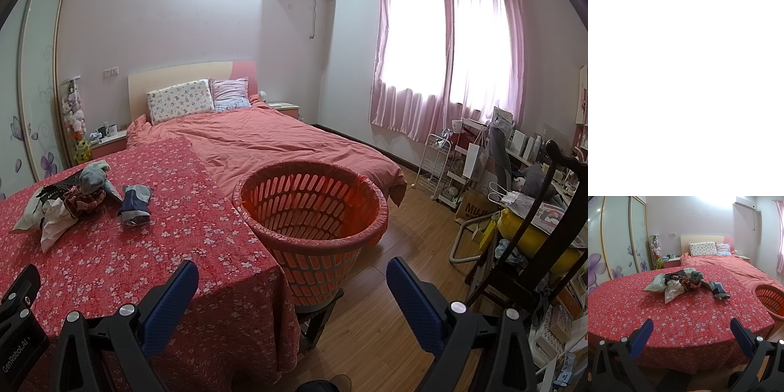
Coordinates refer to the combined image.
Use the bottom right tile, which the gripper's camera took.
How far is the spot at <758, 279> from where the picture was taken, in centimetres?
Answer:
Depth: 93.7 cm.
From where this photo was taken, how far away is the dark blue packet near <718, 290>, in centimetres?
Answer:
It's roughly 30.2 cm from the lens.
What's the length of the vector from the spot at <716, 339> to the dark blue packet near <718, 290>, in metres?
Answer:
I'd say 0.168 m.
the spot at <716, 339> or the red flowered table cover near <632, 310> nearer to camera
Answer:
Pretty sure it's the spot at <716, 339>.
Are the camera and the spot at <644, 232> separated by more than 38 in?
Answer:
yes
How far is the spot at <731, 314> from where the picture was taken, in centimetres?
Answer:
The depth is 25.0 cm.
